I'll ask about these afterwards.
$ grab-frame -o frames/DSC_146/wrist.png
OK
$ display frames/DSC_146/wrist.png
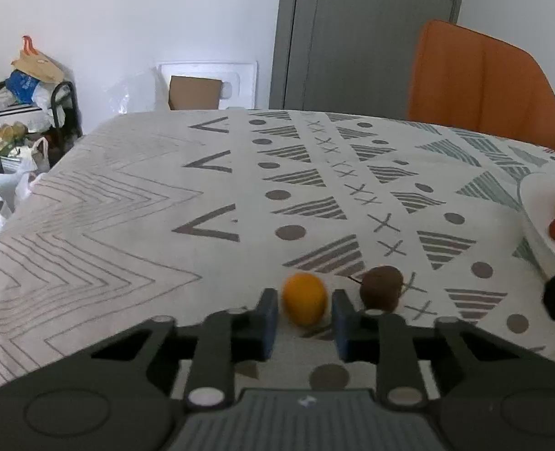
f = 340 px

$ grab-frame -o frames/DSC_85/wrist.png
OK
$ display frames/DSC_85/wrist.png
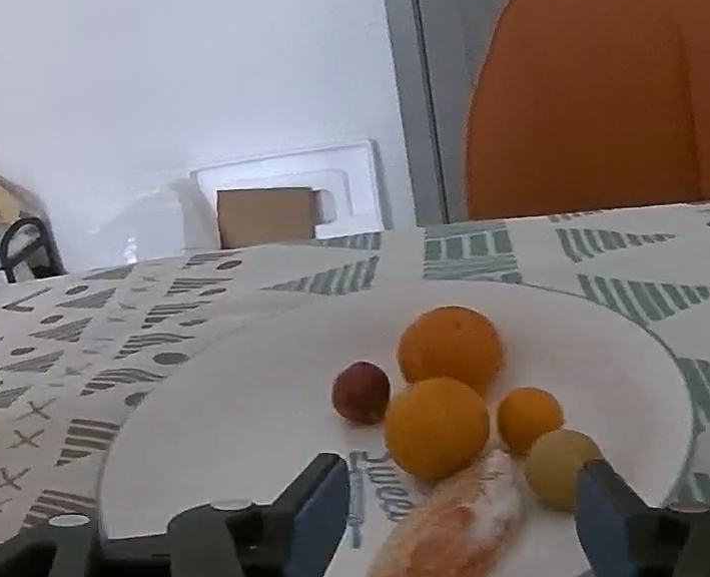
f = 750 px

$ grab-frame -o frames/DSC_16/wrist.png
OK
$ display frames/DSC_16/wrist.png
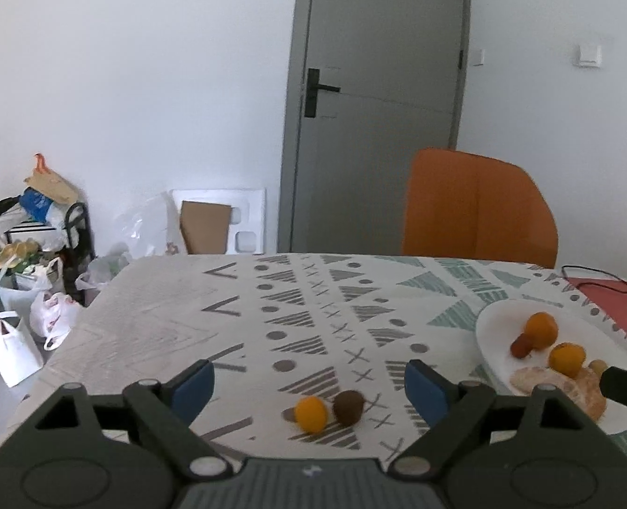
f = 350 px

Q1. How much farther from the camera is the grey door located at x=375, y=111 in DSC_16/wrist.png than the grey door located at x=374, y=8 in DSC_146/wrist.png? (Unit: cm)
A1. 27.9 cm

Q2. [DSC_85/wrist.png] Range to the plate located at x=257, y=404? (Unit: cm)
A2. 31.3 cm

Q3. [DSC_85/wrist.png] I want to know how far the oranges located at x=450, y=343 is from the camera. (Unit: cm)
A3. 29.6 cm

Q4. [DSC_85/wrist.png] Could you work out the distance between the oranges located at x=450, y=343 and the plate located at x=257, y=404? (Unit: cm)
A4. 8.5 cm

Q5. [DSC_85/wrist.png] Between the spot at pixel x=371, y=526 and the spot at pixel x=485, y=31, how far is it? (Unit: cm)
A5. 151.6 cm

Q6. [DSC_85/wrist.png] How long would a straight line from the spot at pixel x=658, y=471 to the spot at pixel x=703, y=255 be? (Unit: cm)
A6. 24.4 cm

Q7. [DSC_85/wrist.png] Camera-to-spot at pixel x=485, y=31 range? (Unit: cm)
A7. 158.9 cm

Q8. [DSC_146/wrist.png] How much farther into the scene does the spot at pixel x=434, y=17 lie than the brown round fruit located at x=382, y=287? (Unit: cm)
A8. 114.1 cm

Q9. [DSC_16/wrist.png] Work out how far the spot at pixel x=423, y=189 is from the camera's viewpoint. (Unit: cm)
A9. 71.9 cm

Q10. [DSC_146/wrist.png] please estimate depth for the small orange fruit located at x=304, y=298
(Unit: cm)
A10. 15.3 cm

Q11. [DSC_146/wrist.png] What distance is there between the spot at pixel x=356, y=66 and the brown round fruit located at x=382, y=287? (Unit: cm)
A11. 155.3 cm

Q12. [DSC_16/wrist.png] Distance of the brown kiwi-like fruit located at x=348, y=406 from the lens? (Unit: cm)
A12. 22.9 cm

